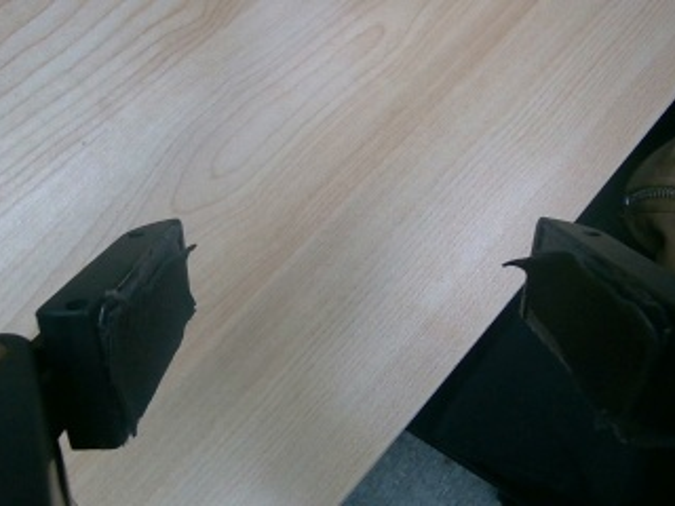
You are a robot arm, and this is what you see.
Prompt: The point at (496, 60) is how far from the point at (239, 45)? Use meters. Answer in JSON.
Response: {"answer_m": 0.120}

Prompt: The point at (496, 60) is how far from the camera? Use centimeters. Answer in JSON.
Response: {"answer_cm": 21.8}

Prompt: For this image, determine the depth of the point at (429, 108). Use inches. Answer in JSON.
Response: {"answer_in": 8.3}

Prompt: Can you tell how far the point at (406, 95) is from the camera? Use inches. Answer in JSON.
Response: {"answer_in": 8.2}

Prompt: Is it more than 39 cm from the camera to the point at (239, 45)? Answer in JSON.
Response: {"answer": false}

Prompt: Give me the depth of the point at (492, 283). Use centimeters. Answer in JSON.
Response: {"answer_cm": 20.5}

